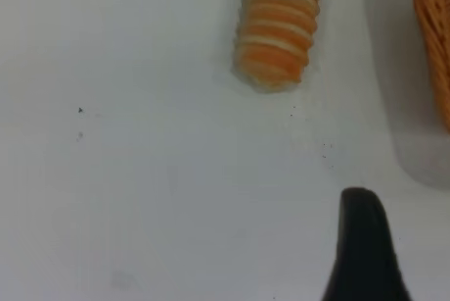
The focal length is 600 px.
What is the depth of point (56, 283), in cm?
42.2
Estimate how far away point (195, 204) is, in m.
0.450
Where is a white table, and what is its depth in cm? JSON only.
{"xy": [91, 175], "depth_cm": 45.2}
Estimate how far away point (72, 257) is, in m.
0.429
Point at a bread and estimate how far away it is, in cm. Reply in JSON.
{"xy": [281, 5], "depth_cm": 47.6}
